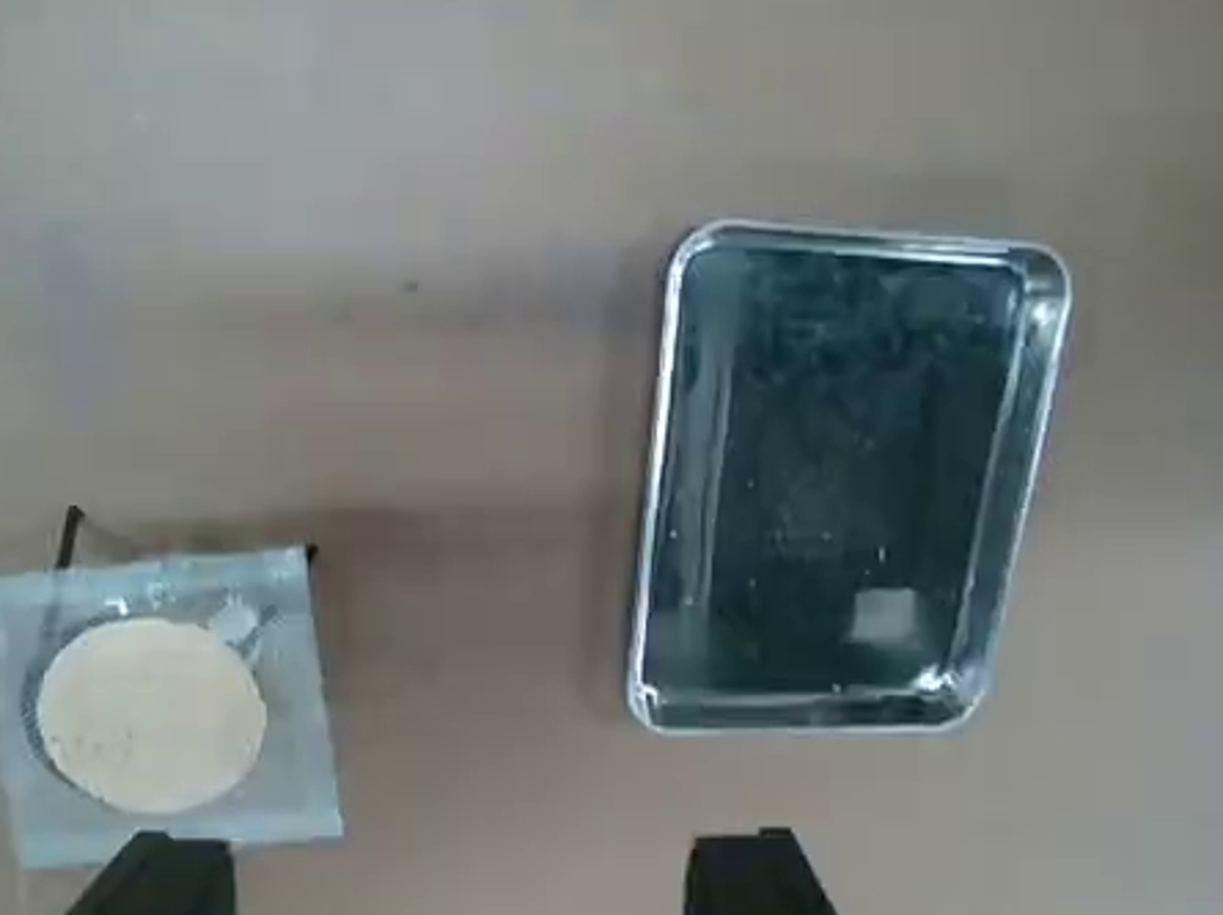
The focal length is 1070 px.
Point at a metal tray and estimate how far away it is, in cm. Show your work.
Position in the image: (853, 386)
Edge pixels: (823, 729), (873, 235)
Apparent size = √((873 - 823)² + (729 - 235)²) = 497 px
True size ≈ 26.1 cm
Depth = focal length · true size / apparent size = 1070 · 26.1 / 497 = 56.2 cm
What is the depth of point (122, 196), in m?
0.46
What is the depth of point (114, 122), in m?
0.45
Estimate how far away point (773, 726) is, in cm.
57.4
